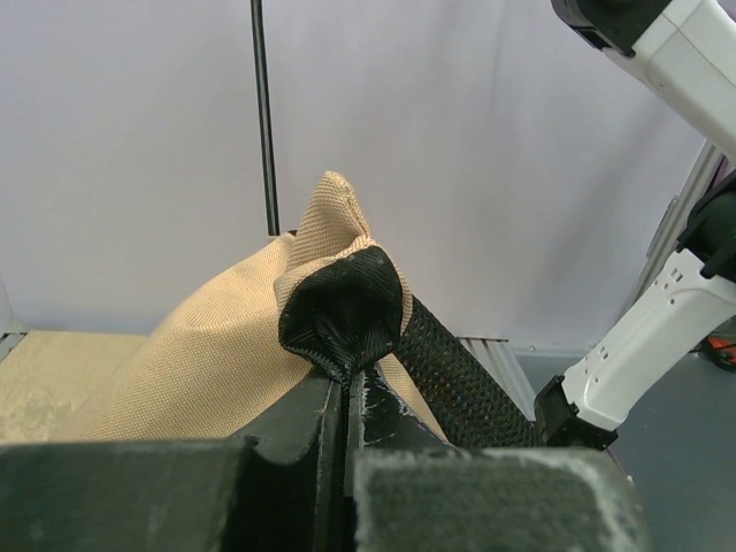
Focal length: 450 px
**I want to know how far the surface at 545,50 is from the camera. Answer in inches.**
about 22.4 in

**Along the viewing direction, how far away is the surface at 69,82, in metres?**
about 0.549 m

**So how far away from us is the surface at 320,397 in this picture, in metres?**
about 0.096 m

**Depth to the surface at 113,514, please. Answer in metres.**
about 0.029 m

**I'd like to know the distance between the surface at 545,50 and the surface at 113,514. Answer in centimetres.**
about 66.7 cm

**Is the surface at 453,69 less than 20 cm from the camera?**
no

